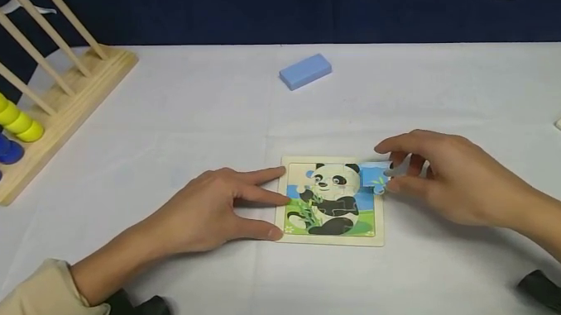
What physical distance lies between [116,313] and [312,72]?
36.0 centimetres

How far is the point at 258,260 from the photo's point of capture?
384mm

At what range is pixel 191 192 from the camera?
13.92 inches

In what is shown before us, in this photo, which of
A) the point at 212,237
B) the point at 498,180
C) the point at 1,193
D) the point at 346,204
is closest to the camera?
the point at 498,180

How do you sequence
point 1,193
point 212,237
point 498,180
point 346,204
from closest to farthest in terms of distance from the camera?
point 498,180, point 212,237, point 346,204, point 1,193

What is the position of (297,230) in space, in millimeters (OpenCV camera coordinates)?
(18, 83, 395)

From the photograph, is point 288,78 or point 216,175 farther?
point 288,78

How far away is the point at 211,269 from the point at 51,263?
0.139 metres

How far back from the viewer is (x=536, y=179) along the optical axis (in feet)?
1.324

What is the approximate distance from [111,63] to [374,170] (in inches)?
15.09

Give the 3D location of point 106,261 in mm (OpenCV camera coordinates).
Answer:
(-134, 89, 306)

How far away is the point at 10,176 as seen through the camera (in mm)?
455

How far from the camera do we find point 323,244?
387 mm

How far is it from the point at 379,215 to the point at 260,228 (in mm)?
121

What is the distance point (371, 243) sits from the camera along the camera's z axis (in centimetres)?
38.3

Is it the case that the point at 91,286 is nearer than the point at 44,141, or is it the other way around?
the point at 91,286

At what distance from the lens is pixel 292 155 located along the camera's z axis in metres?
0.443

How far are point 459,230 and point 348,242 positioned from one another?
0.109m

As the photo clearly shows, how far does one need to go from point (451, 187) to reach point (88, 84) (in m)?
0.457

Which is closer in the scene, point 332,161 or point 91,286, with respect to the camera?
point 91,286

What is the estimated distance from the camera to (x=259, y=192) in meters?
0.377

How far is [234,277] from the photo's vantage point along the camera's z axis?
37.6cm

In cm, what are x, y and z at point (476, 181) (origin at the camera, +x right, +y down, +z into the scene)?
(14.6, 2.0, 29.1)
